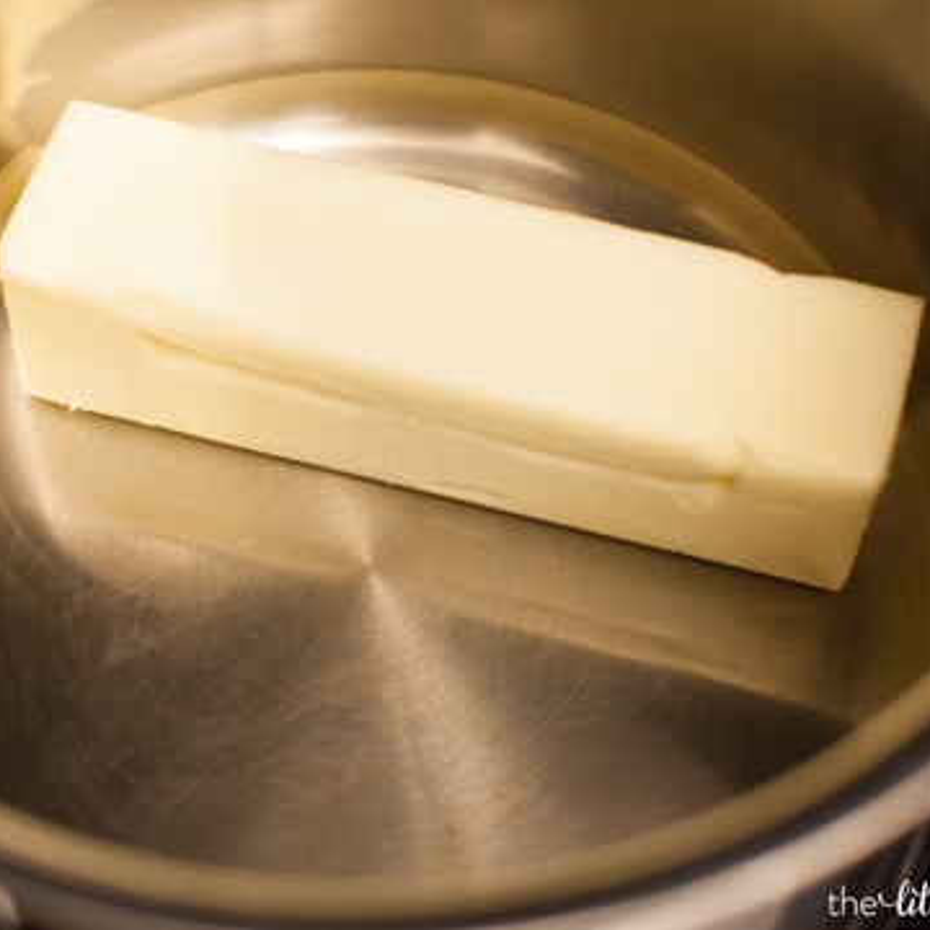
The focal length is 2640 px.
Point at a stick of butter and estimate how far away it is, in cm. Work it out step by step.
Position in the image: (455, 344)
Edges: (6, 236), (889, 445)
Size in the image = sqrt((889 - 6)^2 + (445 - 236)^2) = 907 px
Actual size ≈ 11.8 cm
Distance = focal length * actual size / size in the image = 2640 * 11.8 / 907 = 34.3 cm
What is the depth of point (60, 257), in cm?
34.4
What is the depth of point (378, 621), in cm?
35.3
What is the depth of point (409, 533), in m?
0.36
